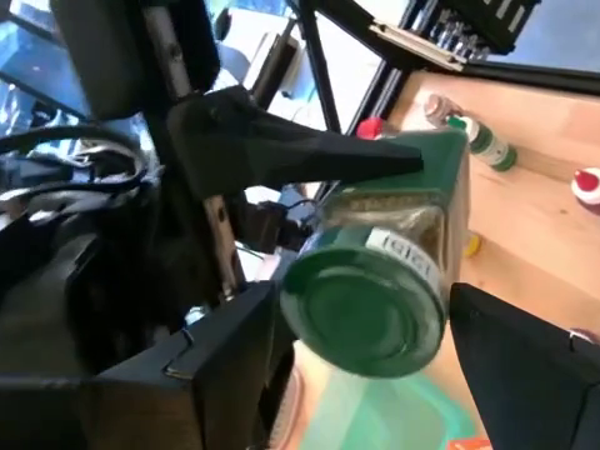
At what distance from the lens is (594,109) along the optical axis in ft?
1.38

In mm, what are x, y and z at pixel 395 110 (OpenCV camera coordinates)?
(165, -197, 691)

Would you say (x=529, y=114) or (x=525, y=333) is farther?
(x=529, y=114)

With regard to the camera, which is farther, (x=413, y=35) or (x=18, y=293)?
(x=413, y=35)

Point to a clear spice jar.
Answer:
(364, 300)

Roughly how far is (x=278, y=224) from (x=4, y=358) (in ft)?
1.90

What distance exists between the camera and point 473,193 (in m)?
0.52

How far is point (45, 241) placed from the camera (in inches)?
4.82

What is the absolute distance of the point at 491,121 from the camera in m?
0.53

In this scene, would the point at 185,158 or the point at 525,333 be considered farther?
the point at 185,158

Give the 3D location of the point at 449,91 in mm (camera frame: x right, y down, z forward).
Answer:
(227, -202, 603)

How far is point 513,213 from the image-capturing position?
1.530 ft

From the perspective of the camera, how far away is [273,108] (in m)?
1.14

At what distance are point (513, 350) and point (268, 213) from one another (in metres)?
0.61

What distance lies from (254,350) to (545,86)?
534 mm

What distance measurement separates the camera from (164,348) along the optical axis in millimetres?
69

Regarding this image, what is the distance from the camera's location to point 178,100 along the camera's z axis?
14.0 centimetres

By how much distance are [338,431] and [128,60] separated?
610 mm
